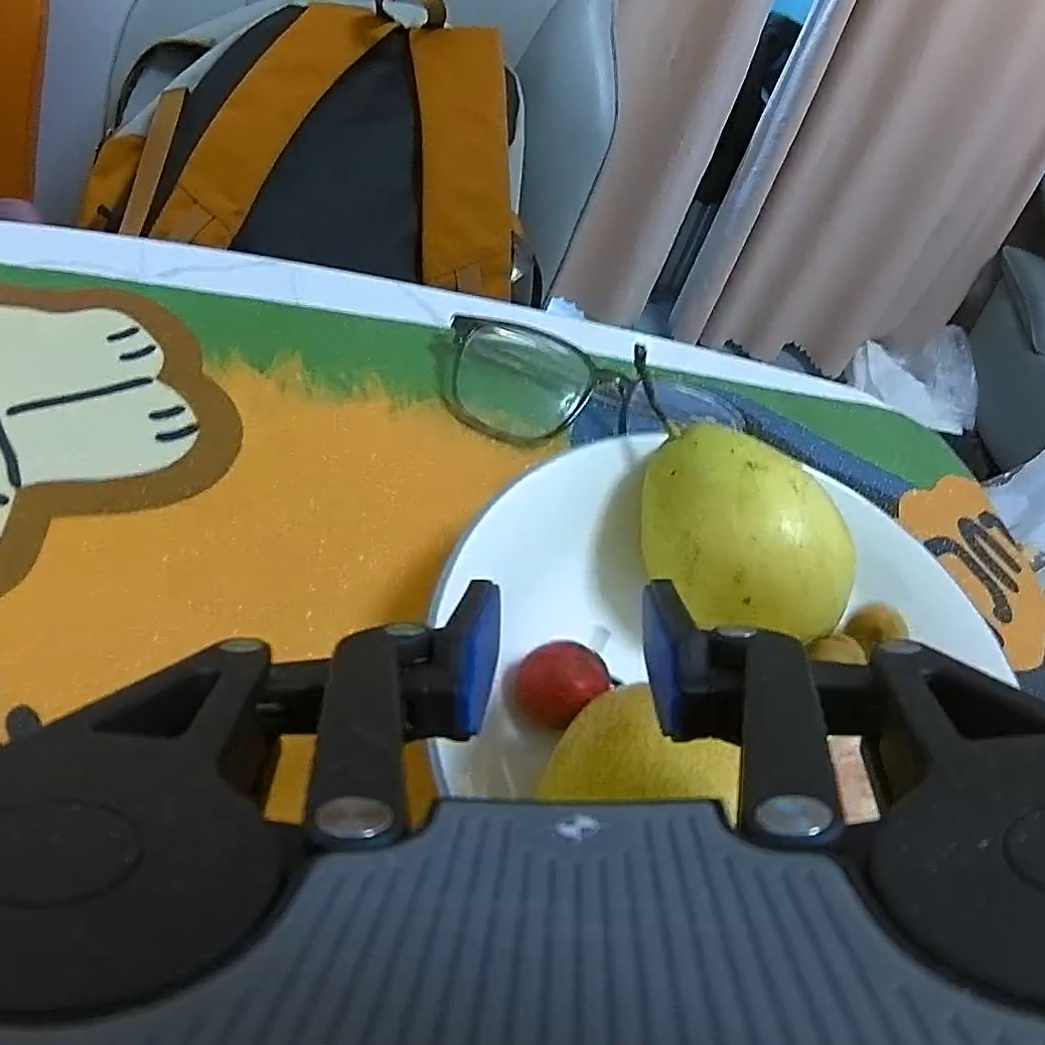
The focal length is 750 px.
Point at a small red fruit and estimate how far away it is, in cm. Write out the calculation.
Position in the image: (562, 678)
Edges: (522, 712), (593, 650)
Span in the image = sqrt((593 - 522)^2 + (712 - 650)^2) = 94 px
Real span: about 2.6 cm
Depth = focal length * real span / span in the image = 750 * 2.6 / 94 = 20.7 cm
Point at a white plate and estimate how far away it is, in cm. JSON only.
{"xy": [557, 541], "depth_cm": 22.9}
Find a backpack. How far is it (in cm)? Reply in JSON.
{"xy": [343, 136], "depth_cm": 51.2}
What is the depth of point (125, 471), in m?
0.22
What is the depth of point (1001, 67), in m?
1.33
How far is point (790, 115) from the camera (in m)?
1.37
